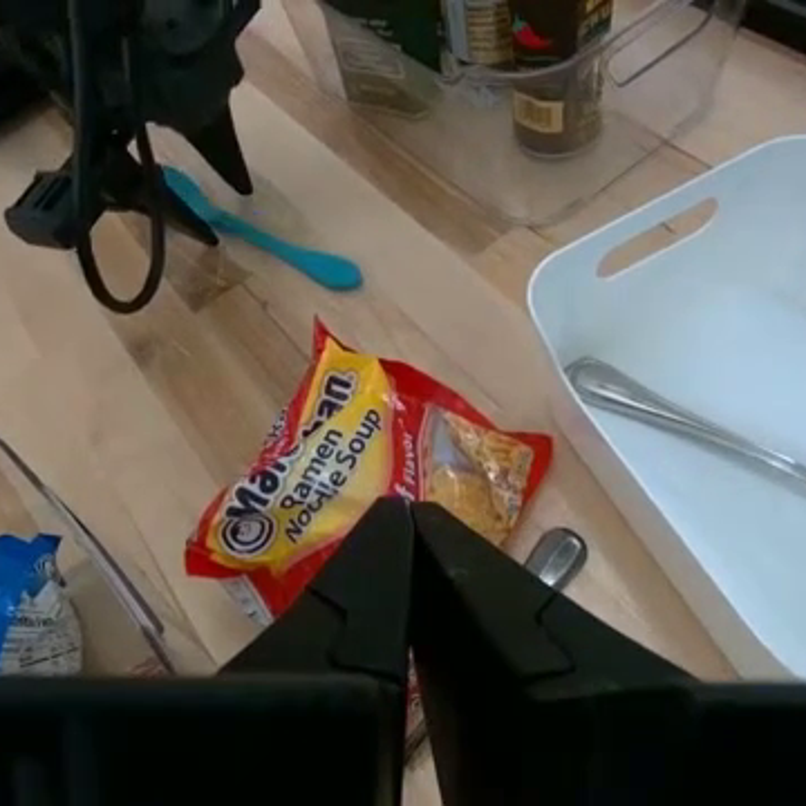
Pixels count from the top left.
**If the centre marker had to be moved to sit on the white tray at [789, 225], should the marker go left or right?**
Right.

**Would swinging the camera left bring the metal spoon at [789, 457] closer to the middle of the image?**
No.

**If you faced the camera, which of your ears, left or right, would be farther from the metal spoon at [789, 457]?**
Right.

**Does the part of the white tray at [789, 225] lie within pixel columns width / 2 to width?**
Yes.

